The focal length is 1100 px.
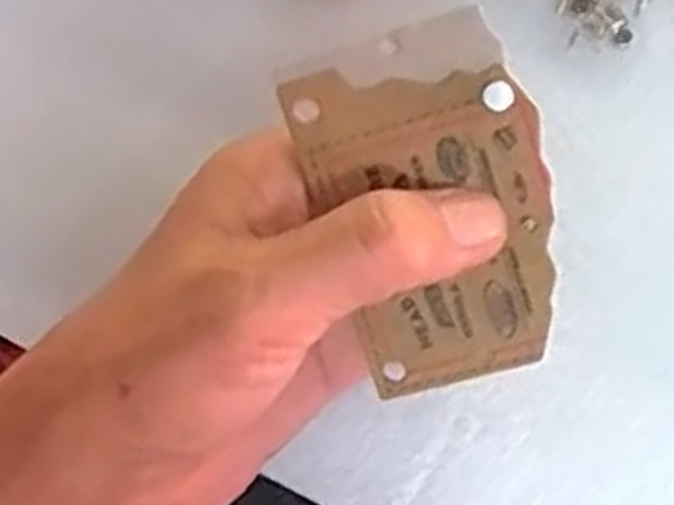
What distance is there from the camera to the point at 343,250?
0.757 ft

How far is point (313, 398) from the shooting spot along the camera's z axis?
297 millimetres

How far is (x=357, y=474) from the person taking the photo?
0.302 m

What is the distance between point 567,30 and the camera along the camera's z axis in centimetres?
33.7

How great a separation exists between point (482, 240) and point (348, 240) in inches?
1.31

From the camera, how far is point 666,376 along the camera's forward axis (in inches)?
11.78

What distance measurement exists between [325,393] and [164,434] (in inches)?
2.71

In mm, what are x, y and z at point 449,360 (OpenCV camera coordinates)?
(27, 26, 263)

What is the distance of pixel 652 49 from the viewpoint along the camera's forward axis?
333 mm

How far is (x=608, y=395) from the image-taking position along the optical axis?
299 millimetres

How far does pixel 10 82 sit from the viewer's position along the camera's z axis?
0.361 m

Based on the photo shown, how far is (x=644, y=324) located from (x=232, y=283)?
132 millimetres

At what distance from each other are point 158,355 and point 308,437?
8.4 cm

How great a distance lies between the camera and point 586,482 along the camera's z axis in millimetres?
293

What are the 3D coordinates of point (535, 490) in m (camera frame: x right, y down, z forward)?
(0.054, 0.064, 0.294)

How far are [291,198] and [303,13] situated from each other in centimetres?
11.6

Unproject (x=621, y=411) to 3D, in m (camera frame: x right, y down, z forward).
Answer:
(0.078, 0.043, 0.297)
